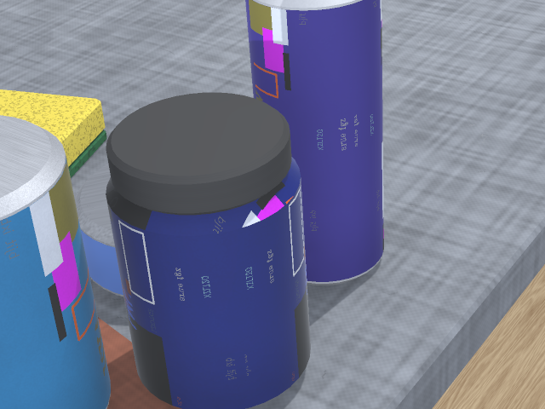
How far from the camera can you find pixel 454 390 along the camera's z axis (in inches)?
63.07

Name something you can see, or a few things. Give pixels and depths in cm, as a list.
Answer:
- jar [210, 249]: 34.6 cm

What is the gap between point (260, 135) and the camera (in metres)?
0.35

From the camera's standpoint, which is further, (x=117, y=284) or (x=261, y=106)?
(x=117, y=284)

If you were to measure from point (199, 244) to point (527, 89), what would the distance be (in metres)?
0.32

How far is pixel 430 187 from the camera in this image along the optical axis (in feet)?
1.70

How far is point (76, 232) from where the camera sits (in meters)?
0.36

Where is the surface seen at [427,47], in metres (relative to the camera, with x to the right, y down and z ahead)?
(0.097, -0.099, 0.659)

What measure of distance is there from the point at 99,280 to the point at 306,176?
106 millimetres

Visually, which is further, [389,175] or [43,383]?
[389,175]

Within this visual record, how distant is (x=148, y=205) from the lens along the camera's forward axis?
345 mm

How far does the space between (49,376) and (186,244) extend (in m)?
0.07

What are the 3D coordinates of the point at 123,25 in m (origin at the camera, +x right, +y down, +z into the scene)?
(-0.103, -0.123, 0.721)

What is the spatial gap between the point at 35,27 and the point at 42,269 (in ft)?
1.40

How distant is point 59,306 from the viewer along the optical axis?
350 mm

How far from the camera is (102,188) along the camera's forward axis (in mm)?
471

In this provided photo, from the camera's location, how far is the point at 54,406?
1.190 ft
